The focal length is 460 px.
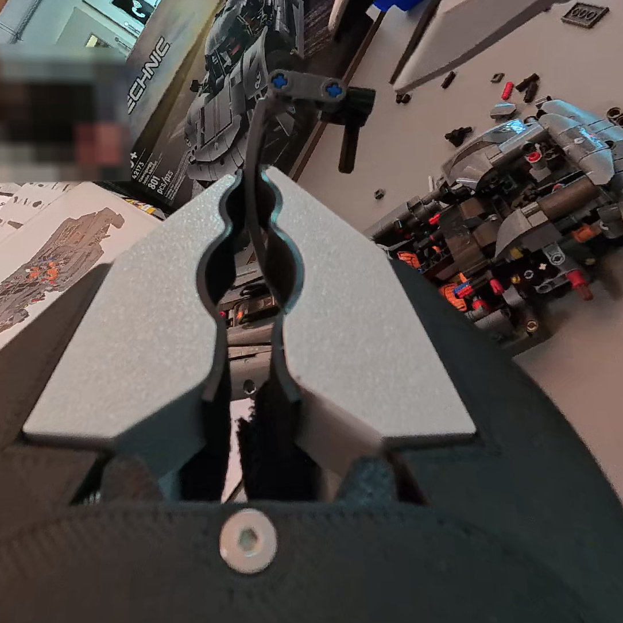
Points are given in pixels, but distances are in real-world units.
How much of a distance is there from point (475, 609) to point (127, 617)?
1.31 inches

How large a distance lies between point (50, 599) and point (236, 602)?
0.018 meters

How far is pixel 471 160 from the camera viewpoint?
29.6 centimetres

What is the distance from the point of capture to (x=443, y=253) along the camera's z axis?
30.6 cm

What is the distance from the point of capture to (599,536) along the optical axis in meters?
0.064

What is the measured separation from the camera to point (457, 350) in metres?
0.082

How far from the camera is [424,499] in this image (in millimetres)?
65

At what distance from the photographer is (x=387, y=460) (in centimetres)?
6.8

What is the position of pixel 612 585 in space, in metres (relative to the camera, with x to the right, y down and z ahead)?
(0.031, 0.027, 0.061)

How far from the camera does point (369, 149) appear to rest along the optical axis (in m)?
0.491

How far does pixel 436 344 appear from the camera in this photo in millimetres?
83

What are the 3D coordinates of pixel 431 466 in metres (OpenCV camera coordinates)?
(0.015, 0.019, 0.068)

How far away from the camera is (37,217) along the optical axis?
19.00 inches

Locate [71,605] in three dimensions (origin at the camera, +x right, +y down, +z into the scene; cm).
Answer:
(-2.4, 2.7, 4.9)
